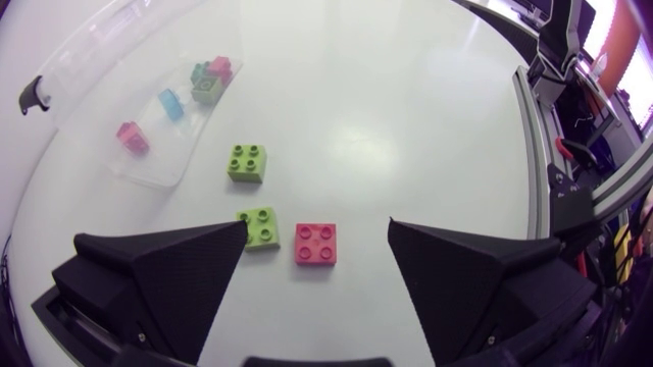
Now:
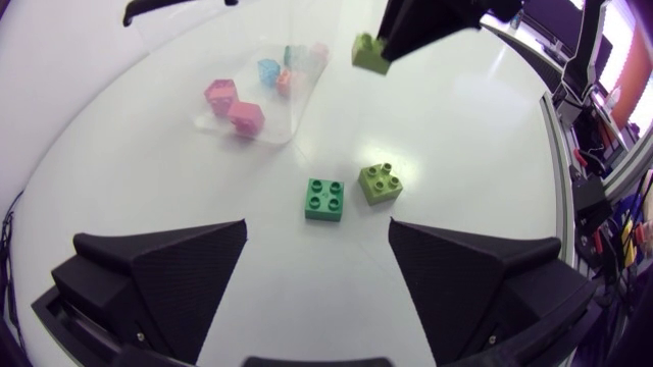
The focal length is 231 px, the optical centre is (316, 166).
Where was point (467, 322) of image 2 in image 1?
on the gripper
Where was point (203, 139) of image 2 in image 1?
[118, 184]
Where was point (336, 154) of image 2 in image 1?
[219, 193]
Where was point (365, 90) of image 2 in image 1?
[268, 103]
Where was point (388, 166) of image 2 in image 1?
[262, 210]
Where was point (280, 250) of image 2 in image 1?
hidden
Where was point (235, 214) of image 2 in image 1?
hidden
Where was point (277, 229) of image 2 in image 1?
hidden
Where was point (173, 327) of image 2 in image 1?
on the gripper
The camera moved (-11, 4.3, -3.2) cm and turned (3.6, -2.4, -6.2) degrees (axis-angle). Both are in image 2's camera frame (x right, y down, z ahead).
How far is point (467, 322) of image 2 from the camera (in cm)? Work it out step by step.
Same point in image 1: it moves with the camera, so can't triangulate
Depth by eye ~ 4.4 cm
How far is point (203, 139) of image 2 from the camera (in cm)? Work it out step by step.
Same point in image 1: (118, 184)
Lens distortion: too large to triangulate
Depth by eye ~ 25.8 cm
